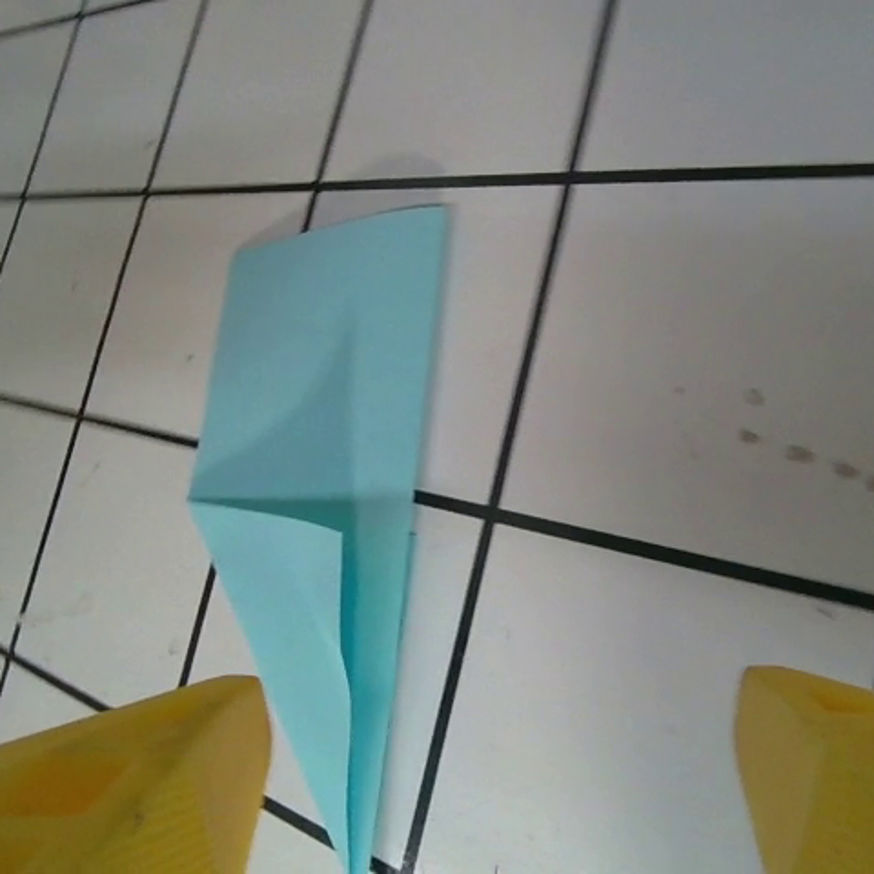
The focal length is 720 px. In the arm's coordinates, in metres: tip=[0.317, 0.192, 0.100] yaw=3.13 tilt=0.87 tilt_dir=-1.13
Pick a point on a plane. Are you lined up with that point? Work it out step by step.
Plane: pixel (323, 419)
Going straight down, the gripper lands at: (668, 685)
Offset right in the picture ≈ -0.104 m
Offset up in the picture ≈ 0.082 m
Picture right, in the arm's axes = (cos(yaw), sin(yaw)) = (cos(3.13), sin(3.13)) = (-1.000, 0.012)
Picture up, in the arm's axes = (-sin(yaw), cos(yaw)) = (-0.012, -1.000)
Move = offset right × picture right + offset up × picture up = -0.104 × (-1.000, 0.012) + 0.082 × (-0.012, -1.000) = (0.103, -0.083) m
Target = tip + move = (0.317, 0.192) + (0.103, -0.083) = (0.420, 0.109) m
Distance to move = √(0.103² + (-0.083)²) = 0.132 m
Lined up (within 0.02 m)? 0.132 ≥ 0.02, so no
